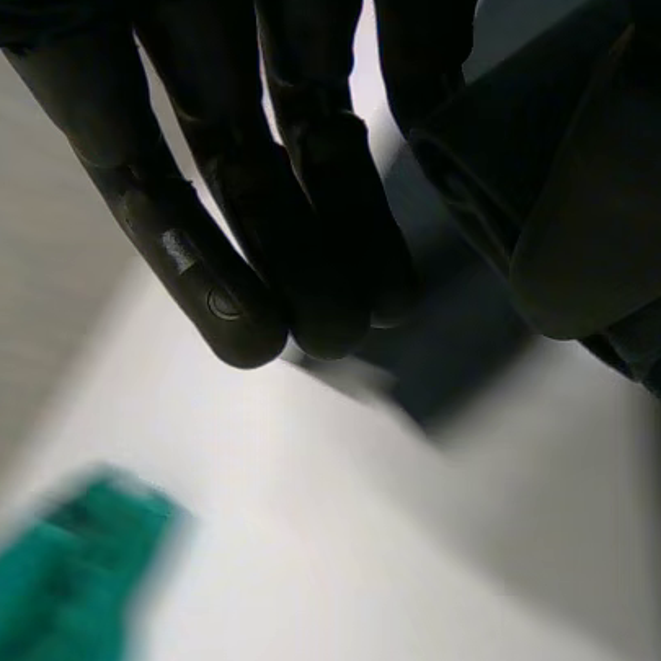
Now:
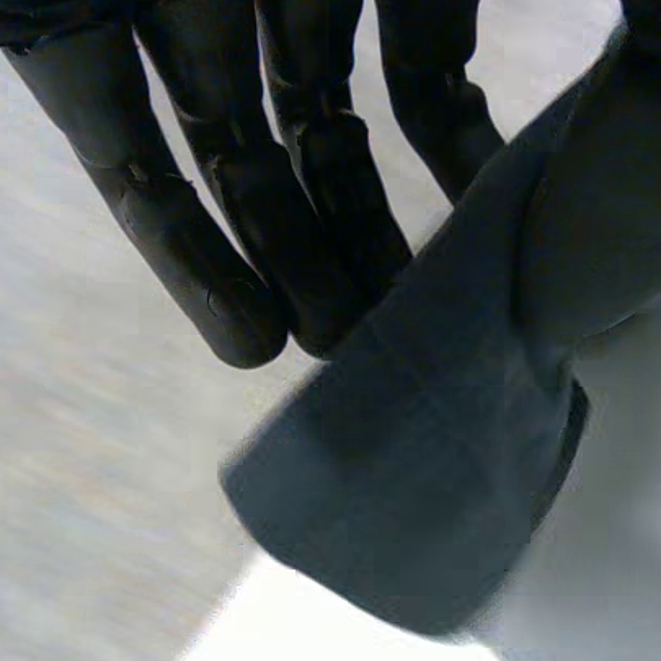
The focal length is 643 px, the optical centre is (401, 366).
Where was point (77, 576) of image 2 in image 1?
out of view
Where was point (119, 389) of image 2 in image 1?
out of view
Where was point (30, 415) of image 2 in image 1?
out of view
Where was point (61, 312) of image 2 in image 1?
out of view
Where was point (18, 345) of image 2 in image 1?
out of view
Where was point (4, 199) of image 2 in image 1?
out of view
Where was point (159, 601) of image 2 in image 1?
out of view
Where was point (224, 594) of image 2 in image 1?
[52, 395]
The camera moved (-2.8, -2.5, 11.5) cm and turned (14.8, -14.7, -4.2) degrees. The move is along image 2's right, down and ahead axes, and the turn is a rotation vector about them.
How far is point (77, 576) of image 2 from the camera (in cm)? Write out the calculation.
Match in image 1: out of view, so can't triangulate
Estimated depth ≈ 56.9 cm
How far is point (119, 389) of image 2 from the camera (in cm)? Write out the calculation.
Match in image 1: out of view, so can't triangulate
Estimated depth ≈ 56.9 cm
